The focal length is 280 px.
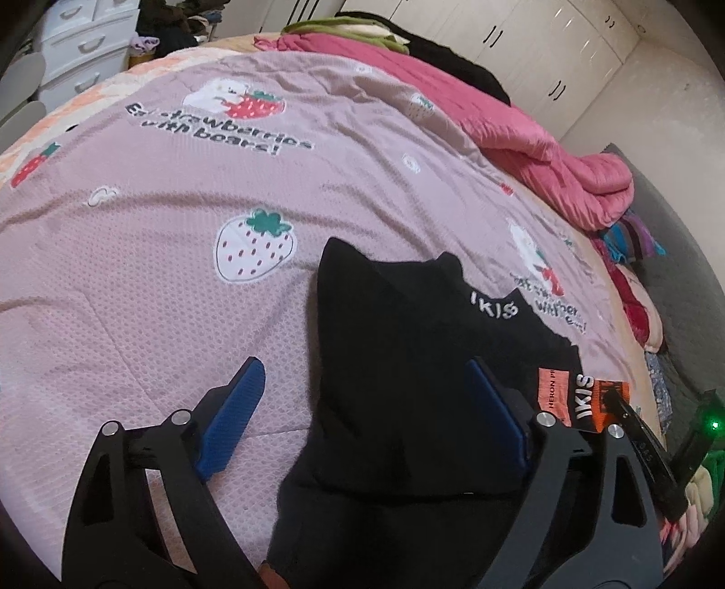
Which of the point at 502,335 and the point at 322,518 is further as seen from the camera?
the point at 502,335

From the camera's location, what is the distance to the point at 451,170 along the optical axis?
1.467ft

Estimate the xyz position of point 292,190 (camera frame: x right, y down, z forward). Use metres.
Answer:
(-0.066, -0.092, 0.247)

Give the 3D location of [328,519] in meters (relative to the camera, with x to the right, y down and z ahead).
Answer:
(-0.018, 0.125, 0.111)

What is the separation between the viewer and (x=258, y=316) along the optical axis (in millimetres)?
173

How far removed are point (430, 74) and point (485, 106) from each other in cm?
18.2

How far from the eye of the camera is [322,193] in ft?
0.867

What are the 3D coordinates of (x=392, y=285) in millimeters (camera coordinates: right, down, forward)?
(24, -2, 225)

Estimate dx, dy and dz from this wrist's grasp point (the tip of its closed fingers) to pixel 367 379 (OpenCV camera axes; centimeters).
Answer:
(0.3, 2.2, 3.8)

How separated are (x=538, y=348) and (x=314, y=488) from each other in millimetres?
300

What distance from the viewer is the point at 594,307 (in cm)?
50.7

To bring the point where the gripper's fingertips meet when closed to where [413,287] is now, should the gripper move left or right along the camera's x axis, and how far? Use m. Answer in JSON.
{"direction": "right", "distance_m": 0.044}

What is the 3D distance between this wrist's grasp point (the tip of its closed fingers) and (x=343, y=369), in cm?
3.9

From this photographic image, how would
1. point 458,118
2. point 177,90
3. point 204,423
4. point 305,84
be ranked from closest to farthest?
point 204,423 < point 177,90 < point 305,84 < point 458,118

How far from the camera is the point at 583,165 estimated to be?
3.213 ft

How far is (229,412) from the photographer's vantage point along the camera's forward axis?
3.14 inches

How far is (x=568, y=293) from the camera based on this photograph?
456 millimetres

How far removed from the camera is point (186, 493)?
0.133 ft

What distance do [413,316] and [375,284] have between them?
0.134 feet

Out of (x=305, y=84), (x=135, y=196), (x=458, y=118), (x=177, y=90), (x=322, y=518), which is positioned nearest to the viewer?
(x=322, y=518)

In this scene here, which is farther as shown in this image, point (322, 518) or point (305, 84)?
point (305, 84)

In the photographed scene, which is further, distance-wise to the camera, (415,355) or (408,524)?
(415,355)

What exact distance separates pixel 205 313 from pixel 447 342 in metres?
0.184

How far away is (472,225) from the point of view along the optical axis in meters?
0.390

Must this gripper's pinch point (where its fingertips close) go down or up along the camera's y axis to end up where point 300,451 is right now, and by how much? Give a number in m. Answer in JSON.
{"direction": "down", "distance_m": 0.061}

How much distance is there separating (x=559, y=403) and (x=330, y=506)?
0.260 m

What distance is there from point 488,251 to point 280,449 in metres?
0.355
